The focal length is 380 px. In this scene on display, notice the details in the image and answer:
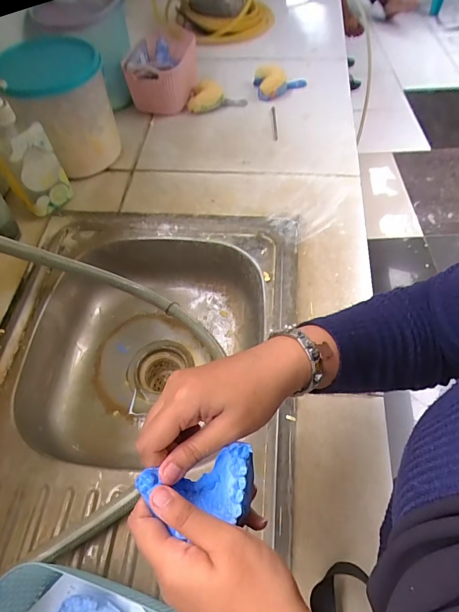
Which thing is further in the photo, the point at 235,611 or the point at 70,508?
the point at 70,508

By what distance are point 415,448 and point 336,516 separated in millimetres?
202

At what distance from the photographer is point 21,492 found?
40.0cm

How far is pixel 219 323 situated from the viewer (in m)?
0.644

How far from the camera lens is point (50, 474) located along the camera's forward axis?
408mm

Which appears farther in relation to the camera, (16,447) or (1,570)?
(16,447)

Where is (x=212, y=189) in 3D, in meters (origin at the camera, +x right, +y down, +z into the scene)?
(-0.028, -0.193, 0.655)

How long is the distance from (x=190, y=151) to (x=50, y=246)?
301 mm

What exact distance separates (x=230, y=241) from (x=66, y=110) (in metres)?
0.318

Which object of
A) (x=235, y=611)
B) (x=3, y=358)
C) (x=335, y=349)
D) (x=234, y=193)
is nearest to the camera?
(x=235, y=611)

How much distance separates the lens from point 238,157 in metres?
0.708

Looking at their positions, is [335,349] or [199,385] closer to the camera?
[199,385]

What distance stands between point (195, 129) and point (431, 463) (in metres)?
0.712

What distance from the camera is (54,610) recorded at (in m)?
0.329

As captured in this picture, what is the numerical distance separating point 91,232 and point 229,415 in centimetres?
48.8

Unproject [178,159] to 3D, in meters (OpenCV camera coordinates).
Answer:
(-0.091, -0.260, 0.705)

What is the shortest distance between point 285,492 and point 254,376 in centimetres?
19.4

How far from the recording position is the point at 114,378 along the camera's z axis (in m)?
0.600

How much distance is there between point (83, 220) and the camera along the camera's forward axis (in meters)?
0.631

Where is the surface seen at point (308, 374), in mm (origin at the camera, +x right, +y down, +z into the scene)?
(59, 52, 278)

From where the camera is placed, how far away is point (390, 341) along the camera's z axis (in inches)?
12.28

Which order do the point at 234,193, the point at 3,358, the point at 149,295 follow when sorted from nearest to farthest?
the point at 3,358
the point at 149,295
the point at 234,193

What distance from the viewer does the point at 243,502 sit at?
0.231 m
